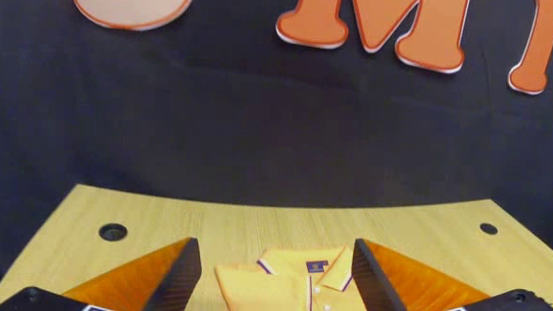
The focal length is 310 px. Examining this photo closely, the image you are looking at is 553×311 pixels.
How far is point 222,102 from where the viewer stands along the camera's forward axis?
0.521 meters

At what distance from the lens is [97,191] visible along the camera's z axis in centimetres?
61.3

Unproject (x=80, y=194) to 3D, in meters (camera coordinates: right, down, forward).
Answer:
(-0.441, 0.114, 0.587)

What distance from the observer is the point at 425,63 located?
0.495 metres

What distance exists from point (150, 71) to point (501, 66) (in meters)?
0.719

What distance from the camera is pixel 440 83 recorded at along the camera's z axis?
0.525 metres

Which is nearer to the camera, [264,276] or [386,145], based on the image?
[264,276]

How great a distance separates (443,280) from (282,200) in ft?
1.841

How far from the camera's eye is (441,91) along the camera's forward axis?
534mm

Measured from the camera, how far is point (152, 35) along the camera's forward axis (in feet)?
1.459

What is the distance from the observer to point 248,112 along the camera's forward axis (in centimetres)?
53.6

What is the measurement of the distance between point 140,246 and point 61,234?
0.541ft

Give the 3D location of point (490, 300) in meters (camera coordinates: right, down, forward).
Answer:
(0.074, 0.062, 0.076)

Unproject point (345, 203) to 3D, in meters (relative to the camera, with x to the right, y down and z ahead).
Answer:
(0.158, 0.128, 0.684)

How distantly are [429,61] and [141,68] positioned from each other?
526 millimetres

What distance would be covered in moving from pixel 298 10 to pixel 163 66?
0.828ft

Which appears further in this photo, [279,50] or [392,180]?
[392,180]

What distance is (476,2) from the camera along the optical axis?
42.6cm

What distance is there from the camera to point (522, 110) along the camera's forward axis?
0.581 metres

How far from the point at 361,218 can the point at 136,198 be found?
1.652 ft

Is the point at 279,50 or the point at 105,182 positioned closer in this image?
the point at 279,50
